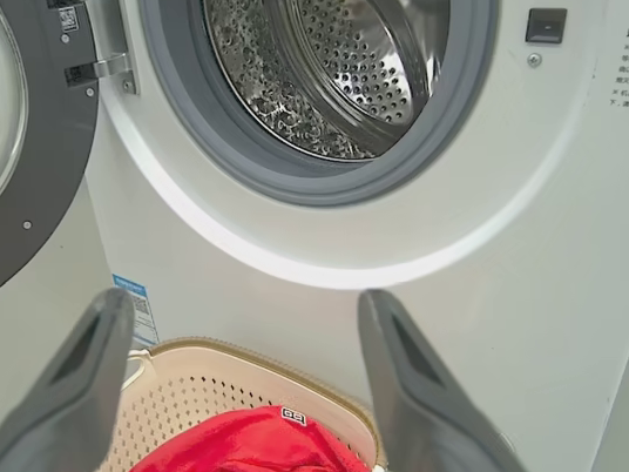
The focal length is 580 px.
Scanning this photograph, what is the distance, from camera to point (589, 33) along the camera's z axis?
36.3 cm

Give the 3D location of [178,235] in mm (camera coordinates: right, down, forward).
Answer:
(-146, -1, 609)

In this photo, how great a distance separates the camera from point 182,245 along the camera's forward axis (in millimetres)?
614

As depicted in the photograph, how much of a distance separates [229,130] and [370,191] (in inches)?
6.53

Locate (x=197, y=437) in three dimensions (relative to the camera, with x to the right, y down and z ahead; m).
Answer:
(-0.104, 0.179, 0.501)

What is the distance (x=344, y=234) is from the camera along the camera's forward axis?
52.3 centimetres

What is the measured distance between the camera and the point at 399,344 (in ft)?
0.30

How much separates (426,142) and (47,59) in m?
0.33

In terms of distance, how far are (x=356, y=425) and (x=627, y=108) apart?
0.31 metres

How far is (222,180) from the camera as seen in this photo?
56.9 centimetres

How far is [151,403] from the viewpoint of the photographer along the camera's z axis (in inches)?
23.16

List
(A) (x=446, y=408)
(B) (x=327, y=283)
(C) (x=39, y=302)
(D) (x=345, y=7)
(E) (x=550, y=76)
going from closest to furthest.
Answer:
(A) (x=446, y=408)
(E) (x=550, y=76)
(B) (x=327, y=283)
(D) (x=345, y=7)
(C) (x=39, y=302)

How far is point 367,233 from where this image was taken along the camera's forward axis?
1.674 ft

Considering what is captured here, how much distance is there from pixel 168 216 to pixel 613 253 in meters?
0.40

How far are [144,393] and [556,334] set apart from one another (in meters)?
0.38

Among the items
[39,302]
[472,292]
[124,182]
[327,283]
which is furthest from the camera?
[39,302]

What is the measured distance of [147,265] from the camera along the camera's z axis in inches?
26.11

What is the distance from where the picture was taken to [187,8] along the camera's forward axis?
547 millimetres

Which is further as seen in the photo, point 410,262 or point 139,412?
point 139,412

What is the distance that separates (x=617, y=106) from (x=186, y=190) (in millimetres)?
389

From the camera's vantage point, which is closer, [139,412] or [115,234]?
[139,412]

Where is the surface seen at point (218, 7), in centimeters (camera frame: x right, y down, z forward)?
(-10.1, -23.8, 60.2)

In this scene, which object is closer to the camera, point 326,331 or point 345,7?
point 326,331
